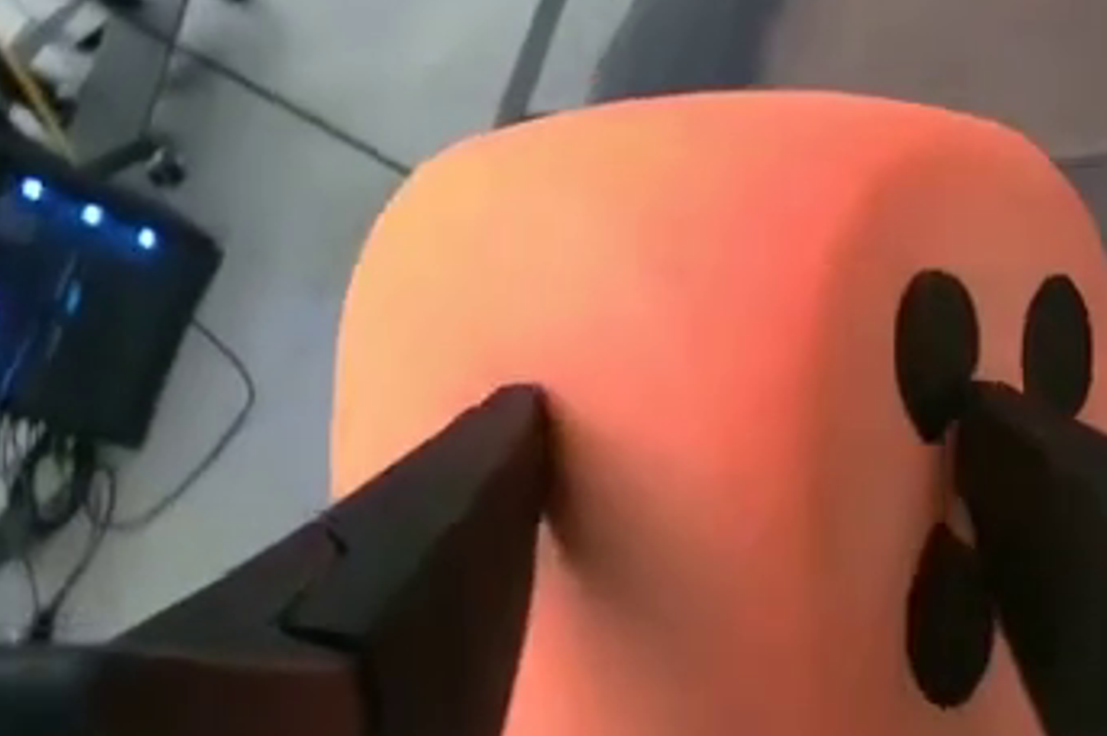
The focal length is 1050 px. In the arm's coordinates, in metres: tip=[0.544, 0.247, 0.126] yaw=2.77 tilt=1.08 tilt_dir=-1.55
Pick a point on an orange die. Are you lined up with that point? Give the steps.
Orange die: pixel (701, 421)
Going straight down, the gripper lands at: (740, 418)
Offset right in the image ~ 0.006 m (measured in the arm's xy plane; from this camera angle, the point appears left of the landing spot)
Offset up in the image ~ -0.008 m
Image right, in the arm's axes = (cos(yaw), sin(yaw)) = (cos(2.77), sin(2.77)) = (-0.932, 0.363)
Image up, in the arm's axes = (-sin(yaw), cos(yaw)) = (-0.363, -0.932)
Move = offset right * image right + offset up * image up = 0.006 * (-0.932, 0.363) + (-0.008) * (-0.363, -0.932) = (-0.003, 0.010) m
Target = tip + move = (0.544, 0.247) + (-0.003, 0.010) = (0.541, 0.257) m
Distance to move = sqrt((-0.003)**2 + 0.010**2) = 0.010 m
Lined up (within 0.02 m)? 0.010 < 0.02, so yes
